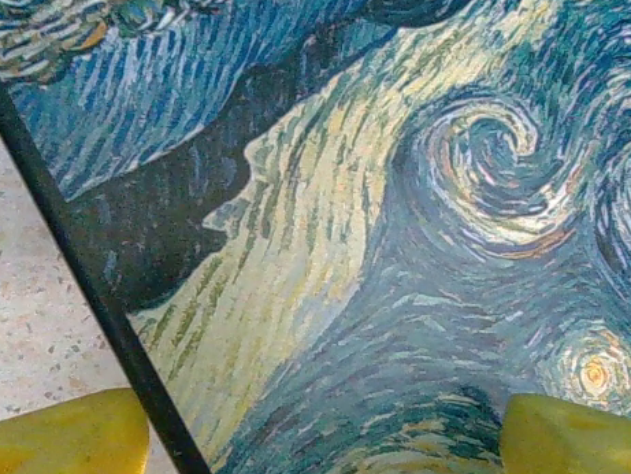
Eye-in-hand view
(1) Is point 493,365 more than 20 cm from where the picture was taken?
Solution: nope
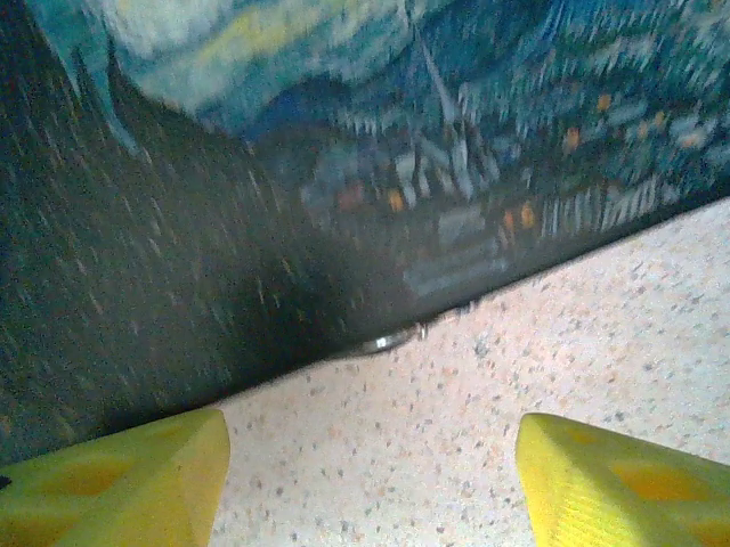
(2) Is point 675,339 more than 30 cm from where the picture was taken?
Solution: nope
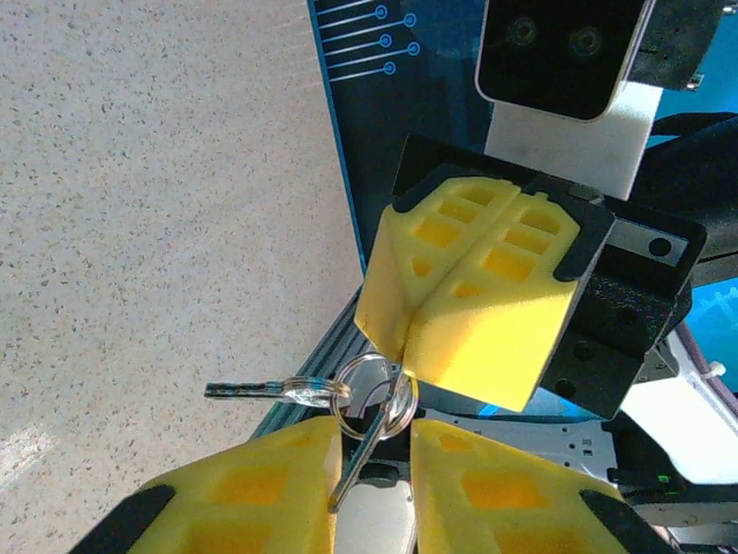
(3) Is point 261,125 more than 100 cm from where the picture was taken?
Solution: nope
